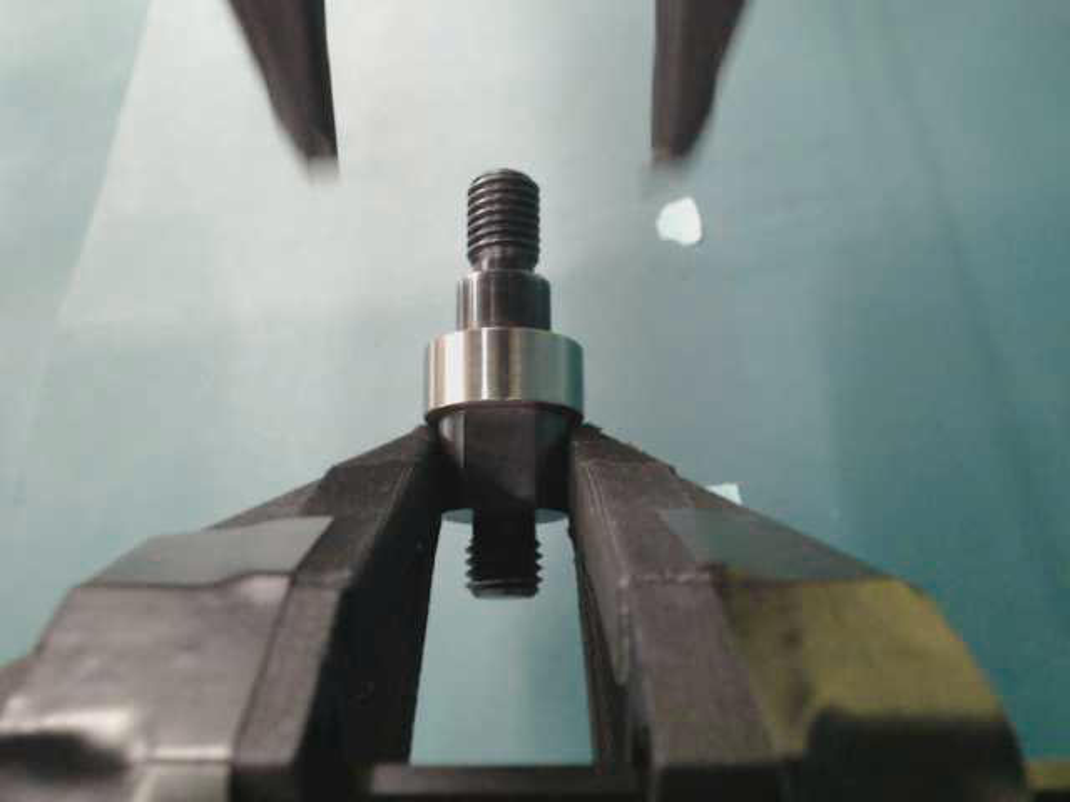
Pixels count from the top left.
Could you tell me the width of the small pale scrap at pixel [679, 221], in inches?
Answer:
0.5in
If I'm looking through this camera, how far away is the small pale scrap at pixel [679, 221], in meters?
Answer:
0.284m
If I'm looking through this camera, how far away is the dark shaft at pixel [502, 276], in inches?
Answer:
6.3in
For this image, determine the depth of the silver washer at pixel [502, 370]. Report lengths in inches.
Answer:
6.1in
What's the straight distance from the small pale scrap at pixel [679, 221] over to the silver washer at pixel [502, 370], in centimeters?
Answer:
14.5cm
